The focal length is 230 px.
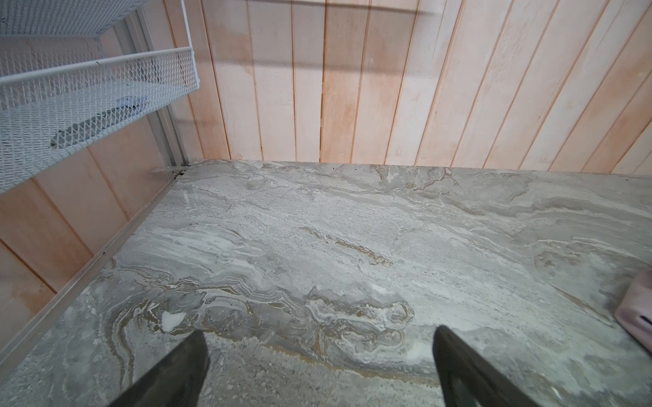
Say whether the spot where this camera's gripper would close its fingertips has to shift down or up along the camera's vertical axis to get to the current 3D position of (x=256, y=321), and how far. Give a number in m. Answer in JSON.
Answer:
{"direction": "down", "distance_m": 0.046}

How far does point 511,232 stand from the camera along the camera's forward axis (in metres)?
0.32

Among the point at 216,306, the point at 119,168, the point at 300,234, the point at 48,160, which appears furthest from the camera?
the point at 119,168

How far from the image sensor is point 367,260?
27.1 centimetres

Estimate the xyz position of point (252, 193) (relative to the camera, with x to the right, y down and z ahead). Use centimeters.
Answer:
(-10.8, -2.4, 36.6)

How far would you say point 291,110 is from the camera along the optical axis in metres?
0.43

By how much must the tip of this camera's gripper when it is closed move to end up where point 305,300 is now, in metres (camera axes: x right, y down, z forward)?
(-0.014, 0.035, 0.136)

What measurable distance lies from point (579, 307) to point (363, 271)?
0.731 ft

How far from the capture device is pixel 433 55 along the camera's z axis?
38.2 cm

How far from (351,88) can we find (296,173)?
17.2 cm

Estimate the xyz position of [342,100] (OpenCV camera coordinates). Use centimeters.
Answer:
(4.2, -18.6, 41.9)

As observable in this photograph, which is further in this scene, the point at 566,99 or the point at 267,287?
the point at 566,99

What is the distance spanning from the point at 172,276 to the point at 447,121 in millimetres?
500

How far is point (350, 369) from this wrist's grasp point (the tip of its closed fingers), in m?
0.12

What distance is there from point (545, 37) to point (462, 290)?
1.375 feet

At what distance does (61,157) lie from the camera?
16.2cm

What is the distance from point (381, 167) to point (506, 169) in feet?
0.83

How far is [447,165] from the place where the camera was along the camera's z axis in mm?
486

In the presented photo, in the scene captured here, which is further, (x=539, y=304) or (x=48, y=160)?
(x=539, y=304)

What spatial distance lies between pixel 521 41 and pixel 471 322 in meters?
0.43

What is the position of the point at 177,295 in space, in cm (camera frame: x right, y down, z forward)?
(-14.3, 8.1, 22.9)

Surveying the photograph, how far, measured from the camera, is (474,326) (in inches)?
8.51

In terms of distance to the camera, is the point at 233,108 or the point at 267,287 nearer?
the point at 267,287

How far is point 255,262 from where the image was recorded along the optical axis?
0.26 m

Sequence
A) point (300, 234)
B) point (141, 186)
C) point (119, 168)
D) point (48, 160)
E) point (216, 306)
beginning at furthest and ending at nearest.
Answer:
point (141, 186)
point (119, 168)
point (300, 234)
point (216, 306)
point (48, 160)

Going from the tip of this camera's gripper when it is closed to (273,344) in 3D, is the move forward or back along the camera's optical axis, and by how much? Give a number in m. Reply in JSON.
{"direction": "forward", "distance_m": 0.104}

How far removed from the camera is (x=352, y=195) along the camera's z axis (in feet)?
1.22
